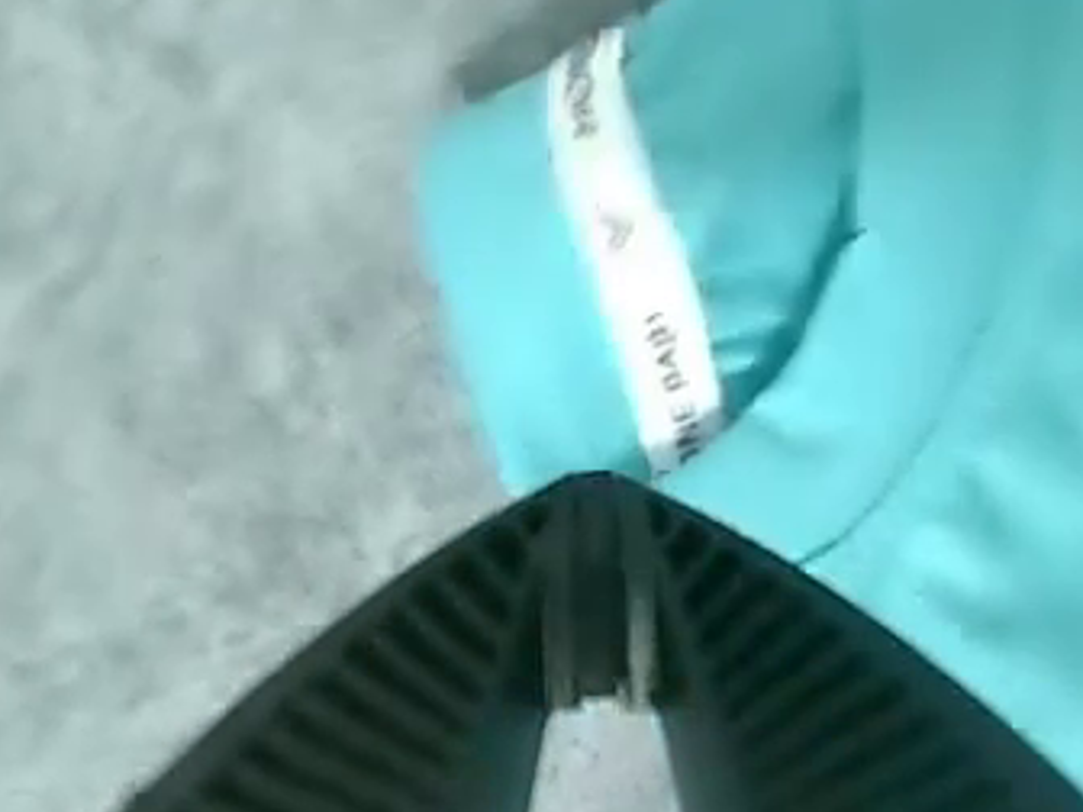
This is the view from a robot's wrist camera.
### How long is the white label strip at its longest point? (in inches) Reply in plain English.
It comes to about 2.0 in.

### Can I get the width of the white label strip? (in inches) Reply in plain English.
I'd put it at 0.4 in.

### Find the depth of the white label strip. (in inches) Reply in plain English.
I'd say 6.9 in.

